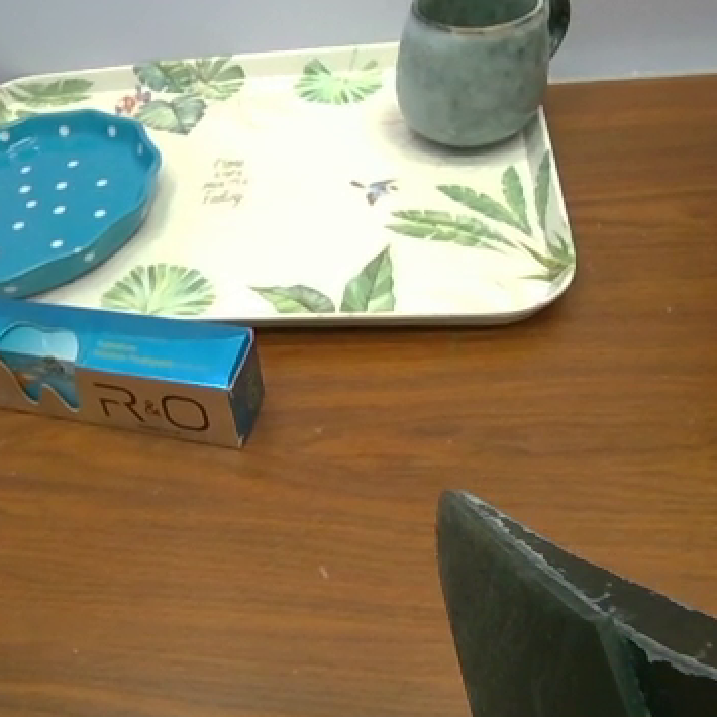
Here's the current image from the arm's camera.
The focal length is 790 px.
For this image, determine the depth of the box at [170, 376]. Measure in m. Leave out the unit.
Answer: 0.376
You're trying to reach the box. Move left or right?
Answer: left
